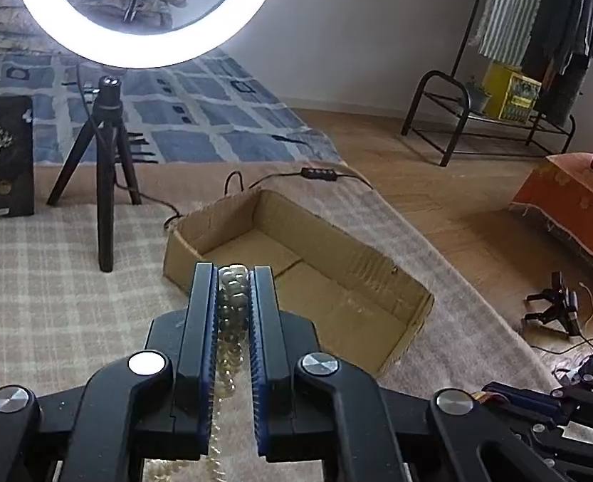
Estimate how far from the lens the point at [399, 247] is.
25.5 inches.
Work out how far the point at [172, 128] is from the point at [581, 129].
117.9 inches.
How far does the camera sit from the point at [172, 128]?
31.1 inches.
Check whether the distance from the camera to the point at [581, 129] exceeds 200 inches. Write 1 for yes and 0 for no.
0
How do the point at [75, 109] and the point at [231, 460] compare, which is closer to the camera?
The point at [231, 460].
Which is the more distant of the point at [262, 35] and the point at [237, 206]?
The point at [262, 35].
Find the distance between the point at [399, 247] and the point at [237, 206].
10.2 inches.
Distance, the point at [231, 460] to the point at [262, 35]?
67.6 inches.
